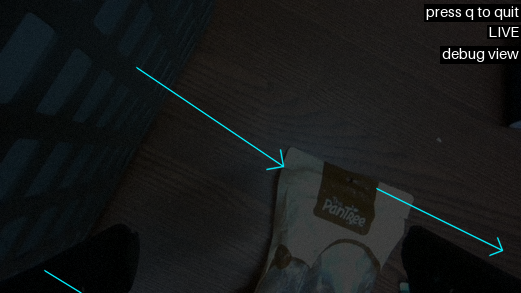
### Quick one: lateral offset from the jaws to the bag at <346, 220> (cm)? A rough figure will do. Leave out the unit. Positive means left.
-9

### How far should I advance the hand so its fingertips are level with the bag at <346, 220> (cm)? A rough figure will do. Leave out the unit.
15

